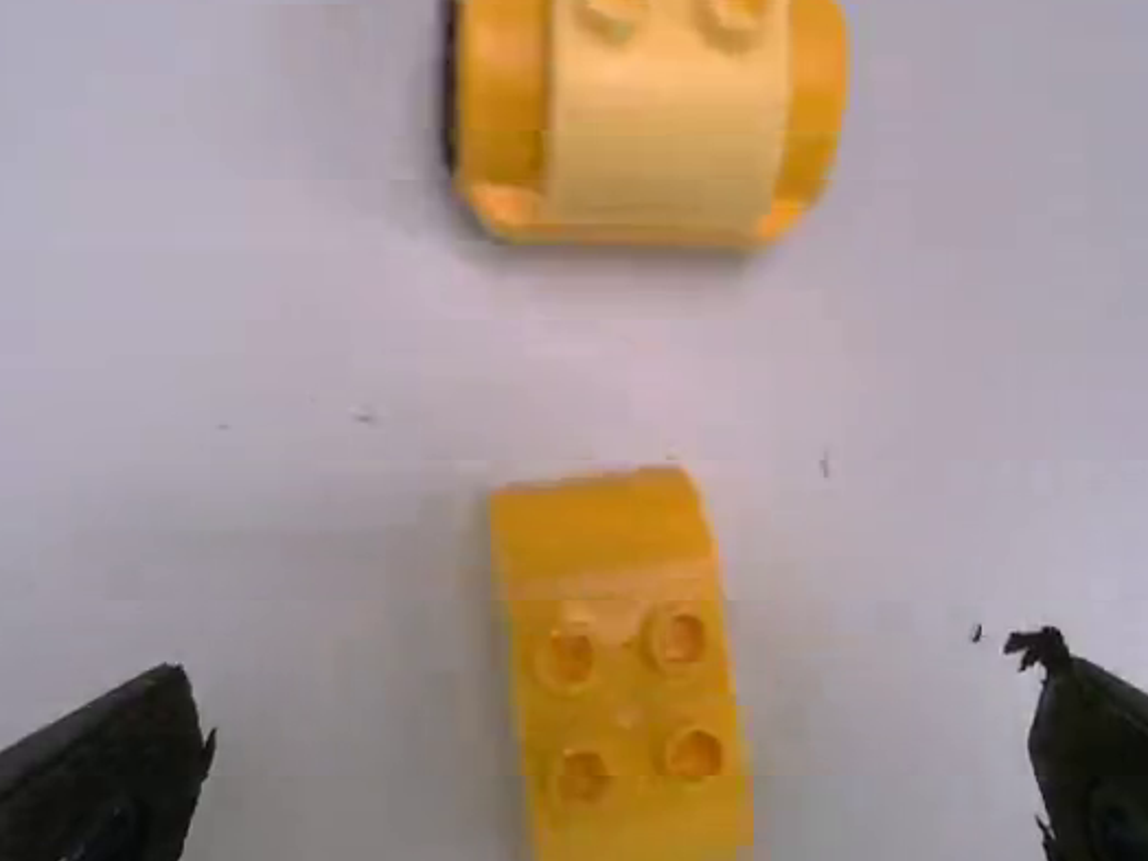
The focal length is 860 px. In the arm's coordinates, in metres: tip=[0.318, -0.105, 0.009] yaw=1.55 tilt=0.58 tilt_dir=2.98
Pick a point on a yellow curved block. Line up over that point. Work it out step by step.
Yellow curved block: pixel (651, 62)
Spot straight below the gripper: (603, 666)
Gap right in the picture ≈ 0.005 m
Gap up in the picture ≈ 0.078 m
Picture right, in the arm's axes = (cos(yaw), sin(yaw)) = (cos(1.55), sin(1.55)) = (0.021, 1.000)
Picture up, in the arm's axes = (-sin(yaw), cos(yaw)) = (-1.000, 0.021)
Move = gap right × picture right + gap up × picture up = 0.005 × (0.021, 1.000) + 0.078 × (-1.000, 0.021) = (-0.078, 0.007) m
Goal = tip + move = (0.318, -0.105) + (-0.078, 0.007) = (0.240, -0.098) m
Distance to move = √((-0.078)² + 0.007²) = 0.078 m
Lined up before the move (within 0.02 m)? 0.078 ≥ 0.02, so no
